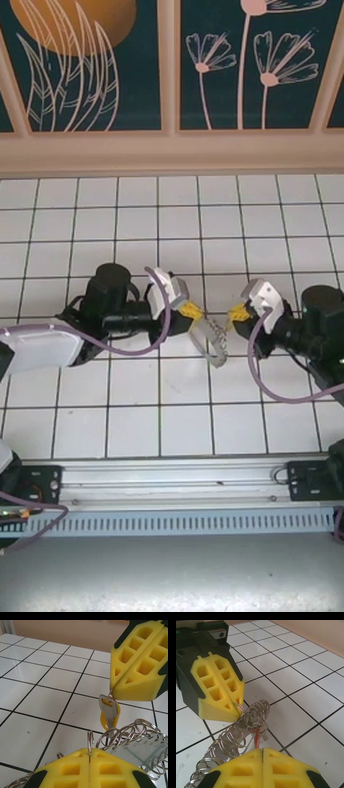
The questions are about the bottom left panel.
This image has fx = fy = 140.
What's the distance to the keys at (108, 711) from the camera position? It's 13.1 cm away.
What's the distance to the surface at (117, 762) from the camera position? It's 7.1 cm away.
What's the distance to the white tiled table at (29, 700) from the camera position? It's 31.8 cm away.
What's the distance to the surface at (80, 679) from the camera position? It's 39.8 cm away.
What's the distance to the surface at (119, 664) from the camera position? It's 11.2 cm away.
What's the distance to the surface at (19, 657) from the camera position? It's 46.3 cm away.
